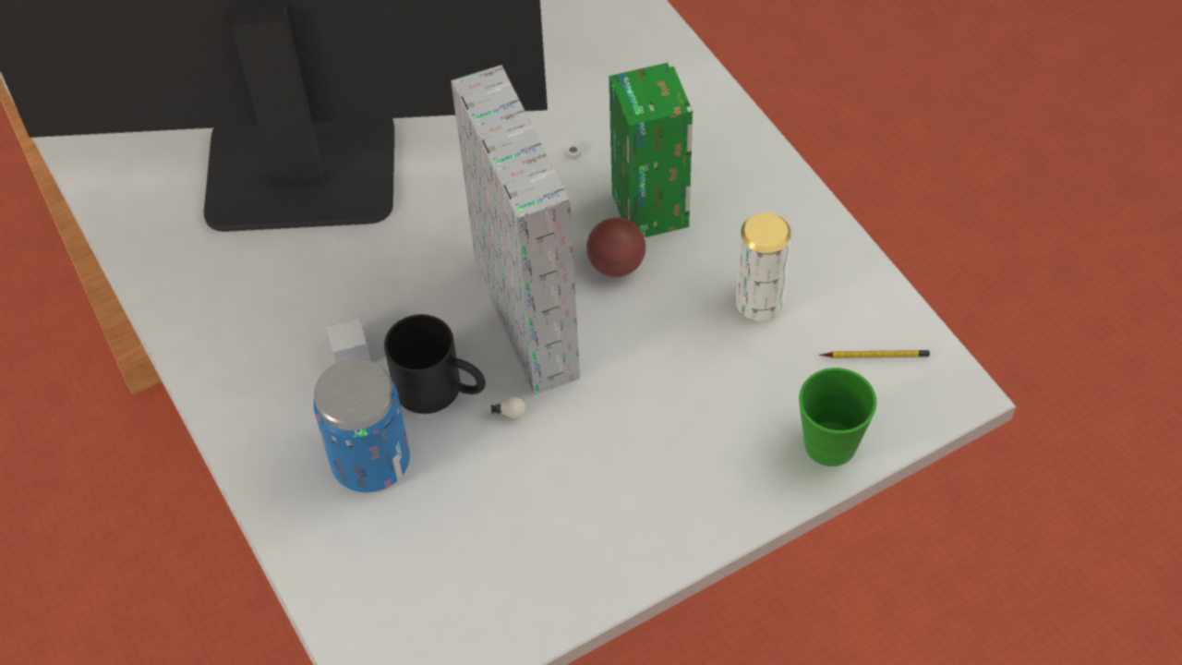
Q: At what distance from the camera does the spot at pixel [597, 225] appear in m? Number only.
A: 1.98
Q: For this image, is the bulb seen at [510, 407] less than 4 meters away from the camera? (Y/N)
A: Y
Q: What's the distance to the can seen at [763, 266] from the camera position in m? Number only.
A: 1.89
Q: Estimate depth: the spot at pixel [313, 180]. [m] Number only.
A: 2.08
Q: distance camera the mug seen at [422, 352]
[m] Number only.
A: 1.94
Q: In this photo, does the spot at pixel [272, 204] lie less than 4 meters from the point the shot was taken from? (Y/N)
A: Y
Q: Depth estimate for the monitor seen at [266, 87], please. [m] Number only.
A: 1.94
